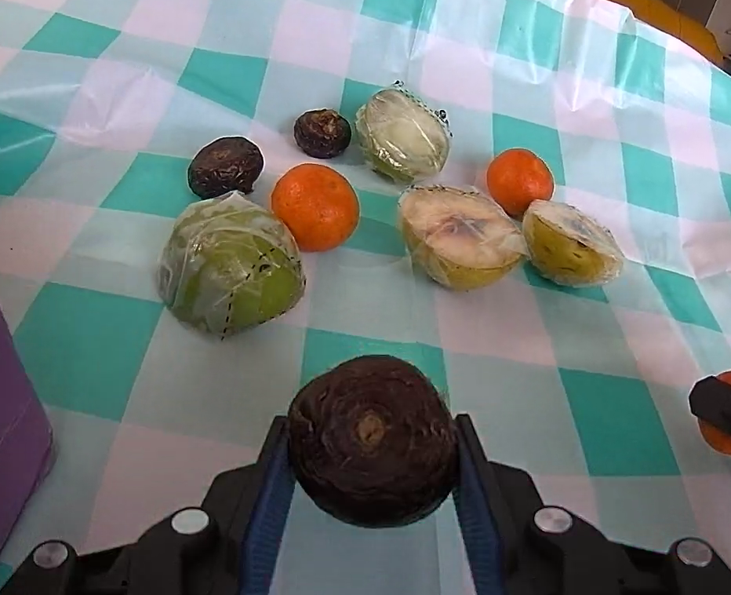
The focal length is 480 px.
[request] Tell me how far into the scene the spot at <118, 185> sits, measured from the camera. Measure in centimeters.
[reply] 23.1 cm
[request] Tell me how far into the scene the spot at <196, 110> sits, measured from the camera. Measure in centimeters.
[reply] 28.0 cm
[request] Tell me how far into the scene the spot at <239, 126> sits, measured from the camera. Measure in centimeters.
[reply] 29.3 cm
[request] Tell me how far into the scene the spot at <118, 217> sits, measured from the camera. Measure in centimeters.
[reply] 21.3 cm
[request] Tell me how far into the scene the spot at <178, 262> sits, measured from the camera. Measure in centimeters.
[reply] 17.0 cm
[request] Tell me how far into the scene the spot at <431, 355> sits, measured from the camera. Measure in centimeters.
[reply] 19.4 cm
